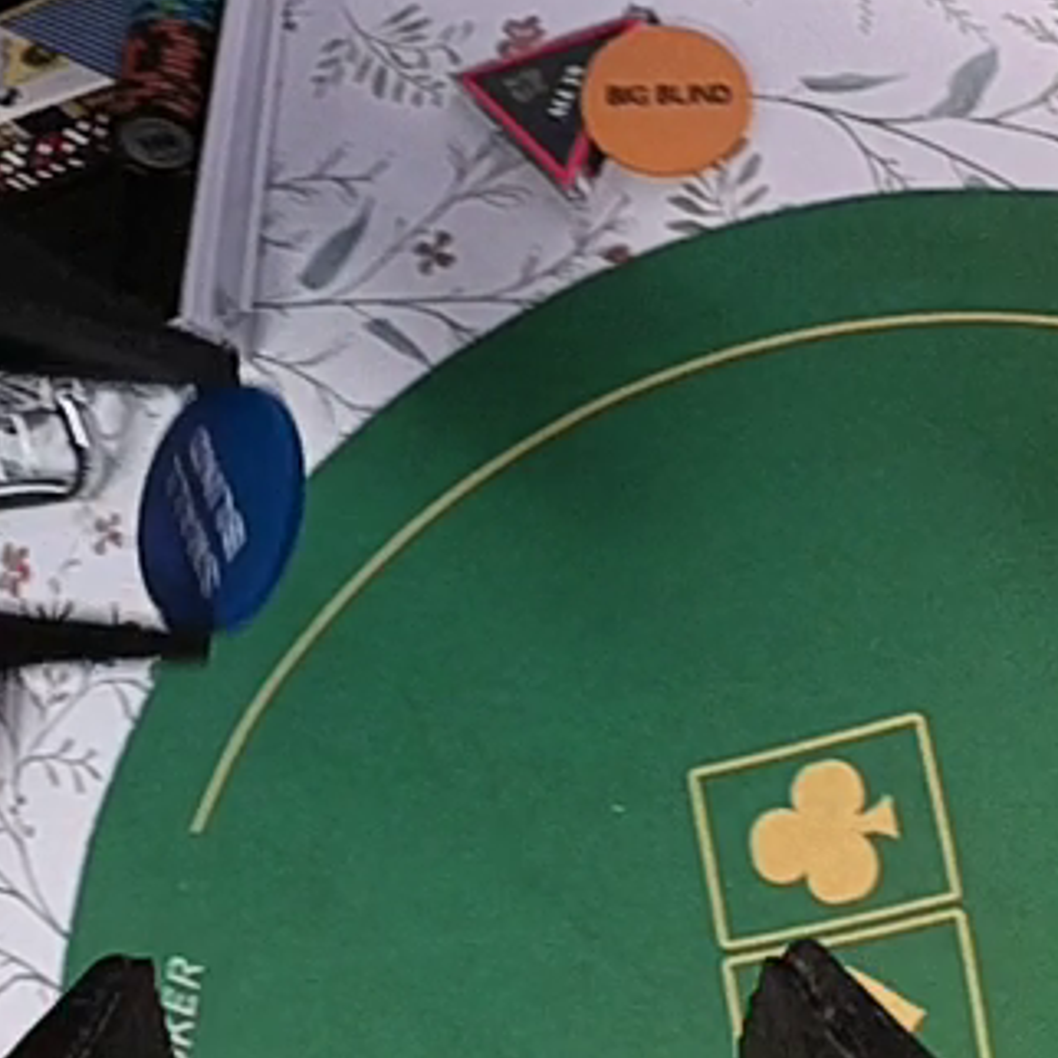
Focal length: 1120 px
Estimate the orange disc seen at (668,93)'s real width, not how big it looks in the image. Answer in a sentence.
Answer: From the image, the width of the orange disc seen at (668,93) is estimated at 4.6 centimetres.
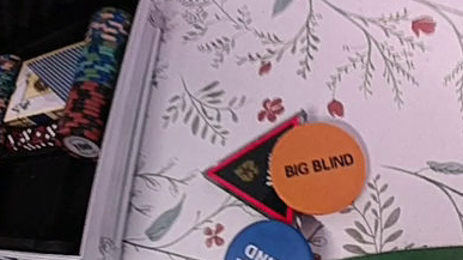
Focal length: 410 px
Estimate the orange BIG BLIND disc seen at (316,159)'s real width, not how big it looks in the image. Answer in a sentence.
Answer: From the image, the width of the orange BIG BLIND disc seen at (316,159) is estimated at 4.8 centimetres.
